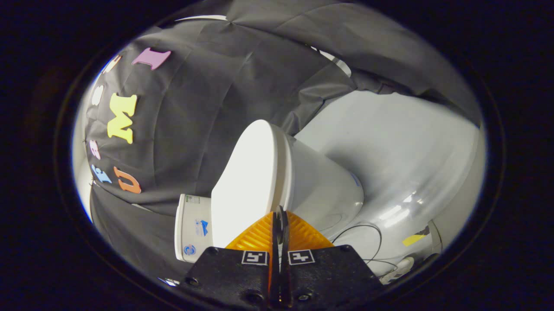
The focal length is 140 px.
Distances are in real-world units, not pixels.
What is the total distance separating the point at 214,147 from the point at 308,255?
992 mm

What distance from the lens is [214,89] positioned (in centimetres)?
66.6

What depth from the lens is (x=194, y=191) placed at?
3.508 ft

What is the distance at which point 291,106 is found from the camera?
0.881 meters

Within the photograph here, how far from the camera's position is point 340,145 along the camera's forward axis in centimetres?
55.6

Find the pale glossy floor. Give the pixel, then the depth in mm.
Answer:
(389, 146), 351 mm

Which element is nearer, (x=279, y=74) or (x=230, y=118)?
(x=279, y=74)

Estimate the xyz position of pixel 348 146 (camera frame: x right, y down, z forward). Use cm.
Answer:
(27.2, -5.0, 51.8)

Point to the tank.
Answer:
[192,226]

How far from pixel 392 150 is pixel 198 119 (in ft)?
3.284

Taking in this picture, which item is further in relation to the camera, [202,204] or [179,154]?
[179,154]

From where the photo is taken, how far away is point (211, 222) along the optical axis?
1.462ft

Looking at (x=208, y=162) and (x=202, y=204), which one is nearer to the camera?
(x=202, y=204)

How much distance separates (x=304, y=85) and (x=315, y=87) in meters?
0.069

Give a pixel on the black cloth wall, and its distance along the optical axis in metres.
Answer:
[208, 95], 0.673 metres

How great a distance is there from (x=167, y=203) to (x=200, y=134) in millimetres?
964

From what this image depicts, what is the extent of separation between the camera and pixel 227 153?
38.71 inches

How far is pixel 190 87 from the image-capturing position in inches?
23.06

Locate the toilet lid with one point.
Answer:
(244, 181)

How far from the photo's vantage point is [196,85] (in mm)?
596

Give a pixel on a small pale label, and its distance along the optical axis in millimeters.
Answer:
(192, 199), 507 millimeters

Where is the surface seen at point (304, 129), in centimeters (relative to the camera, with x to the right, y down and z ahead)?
(15.1, -20.2, 87.0)

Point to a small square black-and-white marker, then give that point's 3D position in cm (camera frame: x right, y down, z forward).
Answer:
(254, 257), at (-1.5, 6.7, 5.9)
